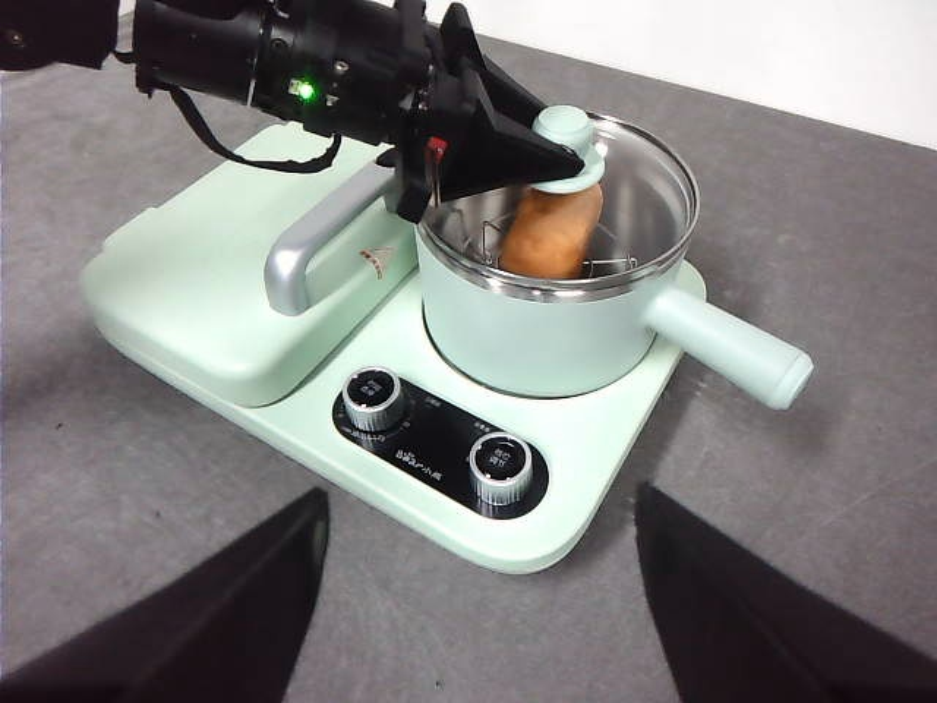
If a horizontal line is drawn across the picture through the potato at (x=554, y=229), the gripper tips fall below it.
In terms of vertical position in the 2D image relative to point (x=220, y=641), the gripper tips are further up.
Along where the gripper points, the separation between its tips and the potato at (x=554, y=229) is 25.7 centimeters.
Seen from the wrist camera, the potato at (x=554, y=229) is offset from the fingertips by 4.0 centimeters to the right.
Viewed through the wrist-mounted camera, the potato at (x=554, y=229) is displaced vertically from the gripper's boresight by 0.3 centimeters up.
